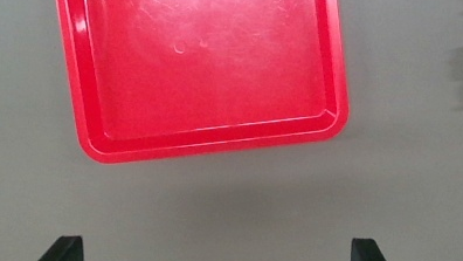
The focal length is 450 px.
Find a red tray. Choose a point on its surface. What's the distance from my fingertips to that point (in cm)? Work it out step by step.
Where the fingertips would meet: pixel (218, 248), depth ≈ 16.4 cm
Red tray: pixel (202, 36), depth ≈ 56.7 cm
Ahead = object depth - fingertip depth = 56.7 - 16.4 = 40.3 cm
Right of the fingertips ≈ -4.5 cm
Down from the fingertips ≈ -11.2 cm
Total distance = √(ahead² + right² + down²) = √(40.3² + (-4.5)² + (-11.2)²) = 42.1 cm
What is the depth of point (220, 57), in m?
0.568
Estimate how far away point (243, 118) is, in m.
0.574
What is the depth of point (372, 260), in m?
0.132
